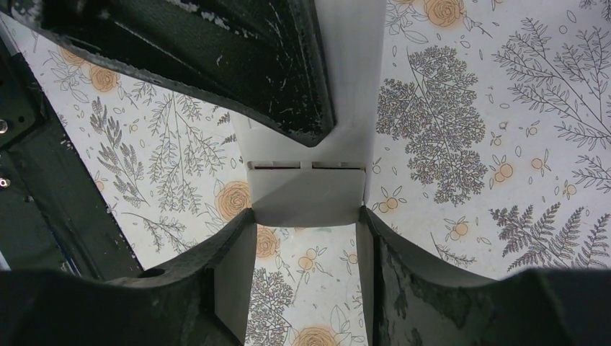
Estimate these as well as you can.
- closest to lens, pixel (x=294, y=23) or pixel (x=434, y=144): pixel (x=294, y=23)
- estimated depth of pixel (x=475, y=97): 10 in
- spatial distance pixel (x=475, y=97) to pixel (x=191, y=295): 10 in
